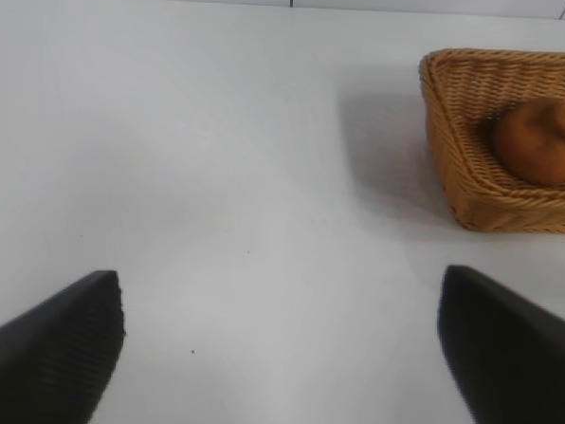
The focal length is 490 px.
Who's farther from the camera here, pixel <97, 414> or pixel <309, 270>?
pixel <309, 270>
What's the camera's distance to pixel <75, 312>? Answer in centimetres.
about 10 cm
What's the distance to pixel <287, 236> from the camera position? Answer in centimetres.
about 44 cm
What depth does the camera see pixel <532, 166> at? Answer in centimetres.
about 48 cm
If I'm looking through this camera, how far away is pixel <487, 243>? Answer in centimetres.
about 45 cm
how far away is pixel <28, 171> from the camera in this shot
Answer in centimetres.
about 47 cm
